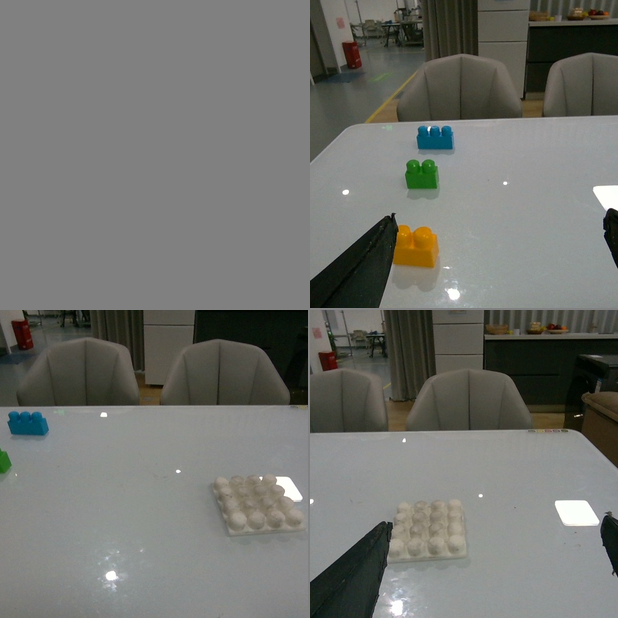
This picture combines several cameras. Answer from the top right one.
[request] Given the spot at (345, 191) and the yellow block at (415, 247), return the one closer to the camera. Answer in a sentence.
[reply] Of the spot at (345, 191) and the yellow block at (415, 247), the camera is closer to the yellow block at (415, 247).
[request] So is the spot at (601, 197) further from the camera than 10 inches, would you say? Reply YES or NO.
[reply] YES
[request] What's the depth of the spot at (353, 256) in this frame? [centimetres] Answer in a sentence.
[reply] The distance from the camera to the spot at (353, 256) is 7.6 centimetres.
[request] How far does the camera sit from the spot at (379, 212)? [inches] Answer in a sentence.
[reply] The spot at (379, 212) has a depth from the camera of 19.6 inches.
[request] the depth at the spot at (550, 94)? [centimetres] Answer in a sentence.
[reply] In this image, the depth of the spot at (550, 94) is roughly 95.3 centimetres.
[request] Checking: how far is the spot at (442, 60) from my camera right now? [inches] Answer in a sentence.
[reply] Along the camera's viewing axis, the spot at (442, 60) is 39.5 inches out.
